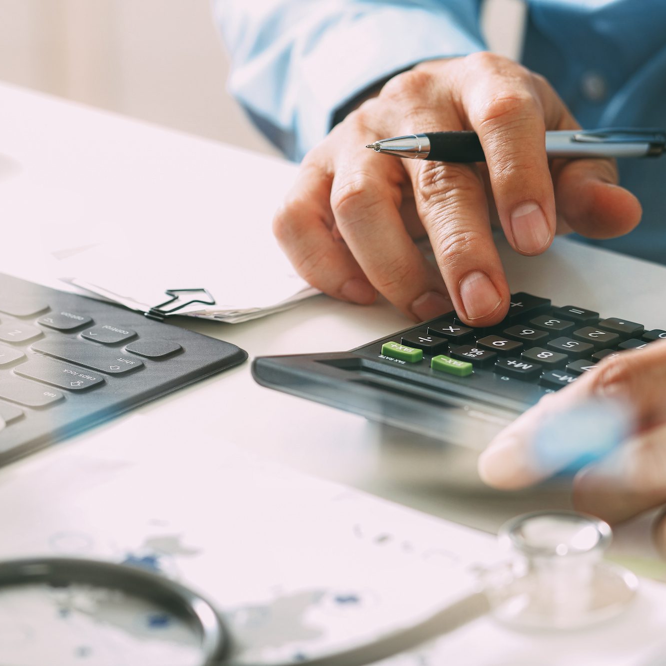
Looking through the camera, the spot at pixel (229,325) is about 0.709 meters away.
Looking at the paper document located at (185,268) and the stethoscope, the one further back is the paper document.
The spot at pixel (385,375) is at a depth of 0.614 meters.
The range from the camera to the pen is 0.746 meters.
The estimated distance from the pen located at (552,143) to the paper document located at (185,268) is 0.174 meters.
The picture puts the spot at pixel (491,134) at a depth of 0.713 meters.
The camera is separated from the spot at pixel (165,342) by 0.677 meters.
